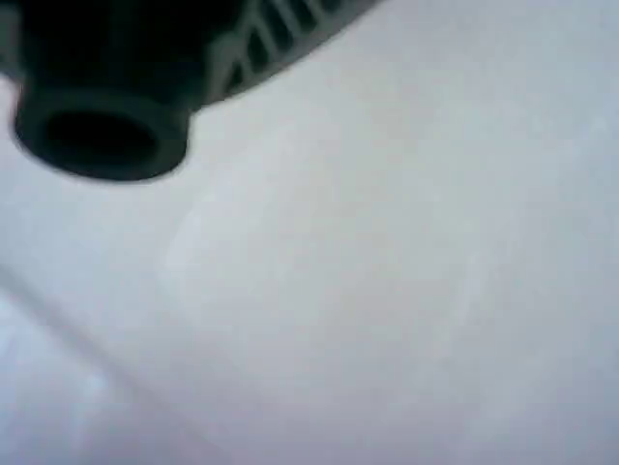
Find the distance between point <582, 349> and point <538, 276>. (in inches) Reply in plain English.
Roughly 1.9in in a straight line.

How far from the camera would you say point <49, 263> is in inches? Reply in plain English.
8.2in from the camera.

distance from camera to point <72, 365> in inches? Reply in plain English.
8.9in, roughly.

From this vantage point, how far off is point <162, 311> in inches? Reply in plain English.
Close to 8.5in.

Depth of point <582, 349> from the viewer in inches? Reply in plain English.
It's 8.7in away.

